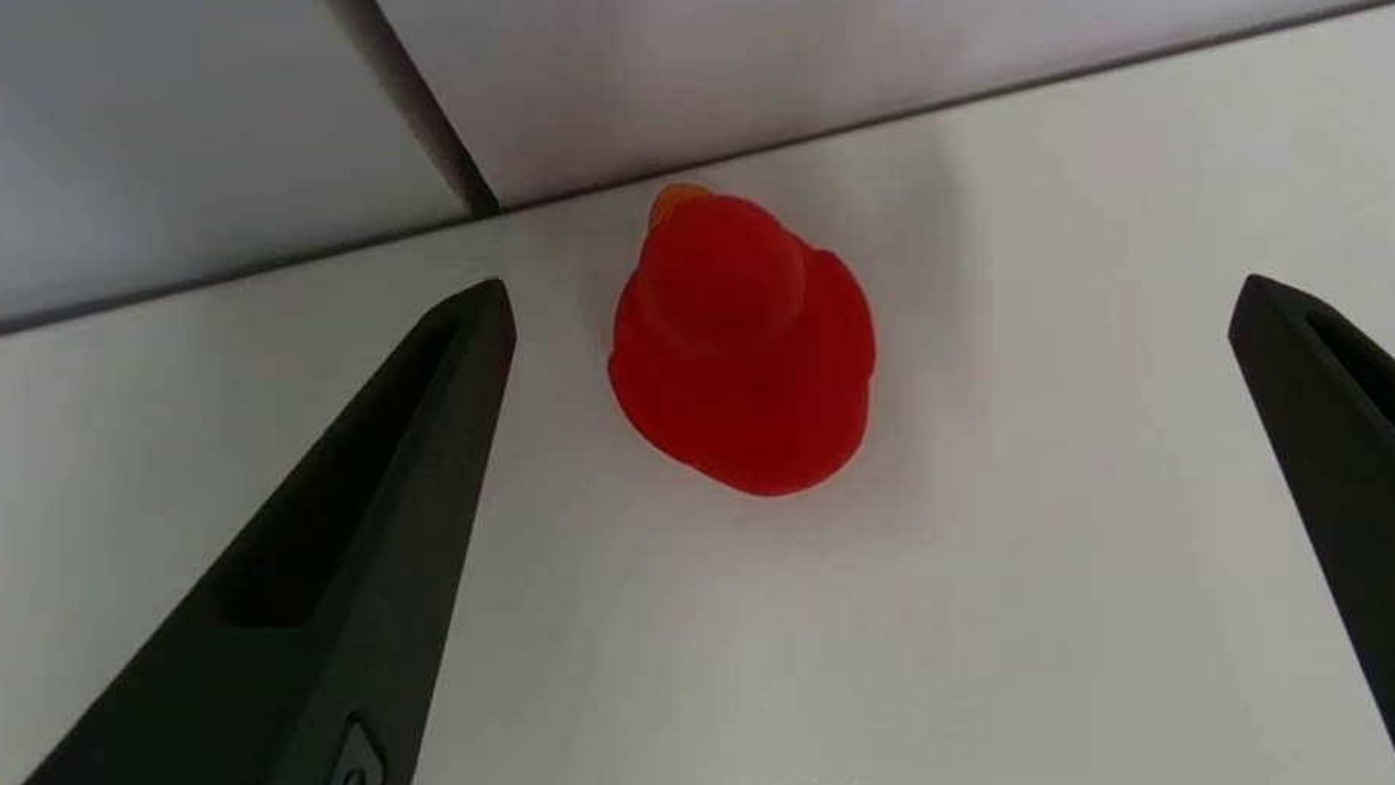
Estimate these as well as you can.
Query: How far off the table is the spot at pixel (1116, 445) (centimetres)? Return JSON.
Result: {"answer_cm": 0.0}
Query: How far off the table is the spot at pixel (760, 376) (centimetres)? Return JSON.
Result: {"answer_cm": 3.5}
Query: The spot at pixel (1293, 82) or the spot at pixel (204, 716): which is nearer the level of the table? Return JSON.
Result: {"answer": "spot at pixel (1293, 82)"}
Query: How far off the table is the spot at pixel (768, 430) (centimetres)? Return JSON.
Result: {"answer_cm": 2.8}
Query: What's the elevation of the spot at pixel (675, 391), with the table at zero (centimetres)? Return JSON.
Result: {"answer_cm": 2.8}
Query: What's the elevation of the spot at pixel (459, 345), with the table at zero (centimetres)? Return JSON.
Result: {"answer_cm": 8.5}
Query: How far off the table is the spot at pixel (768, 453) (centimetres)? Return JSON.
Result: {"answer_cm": 2.5}
